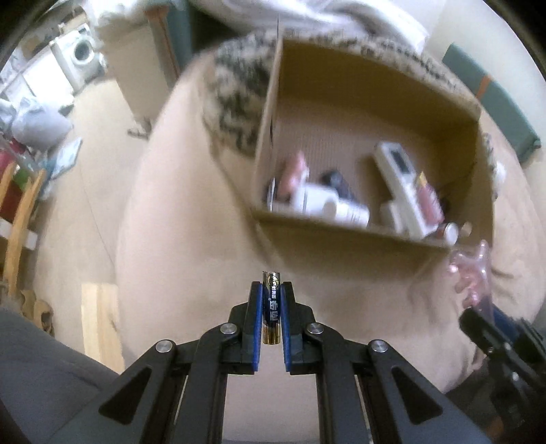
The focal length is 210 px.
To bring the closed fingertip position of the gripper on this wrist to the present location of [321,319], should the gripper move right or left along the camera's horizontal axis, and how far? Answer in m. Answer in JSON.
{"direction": "right", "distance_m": 0.052}

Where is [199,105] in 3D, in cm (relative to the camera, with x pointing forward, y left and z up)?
(29.6, 12.1, 21.5)

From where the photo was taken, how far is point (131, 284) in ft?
0.64

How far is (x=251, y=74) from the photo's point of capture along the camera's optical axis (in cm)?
22.5

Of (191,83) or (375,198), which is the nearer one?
(375,198)

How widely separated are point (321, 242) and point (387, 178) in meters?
0.12

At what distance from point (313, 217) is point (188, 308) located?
150mm

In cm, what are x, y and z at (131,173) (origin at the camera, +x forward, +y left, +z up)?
(78.7, 64.2, 27.4)

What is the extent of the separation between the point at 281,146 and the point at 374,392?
0.25 metres

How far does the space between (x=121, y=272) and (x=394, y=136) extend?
1.345 ft

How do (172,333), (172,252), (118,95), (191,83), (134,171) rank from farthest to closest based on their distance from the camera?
(118,95)
(134,171)
(191,83)
(172,252)
(172,333)

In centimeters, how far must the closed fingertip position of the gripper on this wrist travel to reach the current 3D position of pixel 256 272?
8.0

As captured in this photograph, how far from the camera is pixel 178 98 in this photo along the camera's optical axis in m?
0.31

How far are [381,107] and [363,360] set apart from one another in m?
0.30

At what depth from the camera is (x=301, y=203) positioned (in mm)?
219

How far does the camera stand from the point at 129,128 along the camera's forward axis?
882mm

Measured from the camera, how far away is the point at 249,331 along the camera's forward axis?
80 millimetres

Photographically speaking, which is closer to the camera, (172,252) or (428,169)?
(172,252)

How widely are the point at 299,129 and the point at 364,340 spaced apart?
0.859ft

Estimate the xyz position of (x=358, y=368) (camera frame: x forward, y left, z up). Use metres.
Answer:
(0.061, -0.033, -0.050)

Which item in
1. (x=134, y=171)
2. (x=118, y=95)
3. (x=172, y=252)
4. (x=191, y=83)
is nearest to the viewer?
(x=172, y=252)

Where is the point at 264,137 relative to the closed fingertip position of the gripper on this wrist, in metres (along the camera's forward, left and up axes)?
(0.018, 0.004, 0.108)

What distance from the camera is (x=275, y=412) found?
0.521ft

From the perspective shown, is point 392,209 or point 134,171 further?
point 134,171

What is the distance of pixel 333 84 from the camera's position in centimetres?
20.5

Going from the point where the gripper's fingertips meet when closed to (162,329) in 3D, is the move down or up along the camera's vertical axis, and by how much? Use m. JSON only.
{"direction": "down", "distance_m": 0.066}

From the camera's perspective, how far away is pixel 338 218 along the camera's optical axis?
0.640 ft
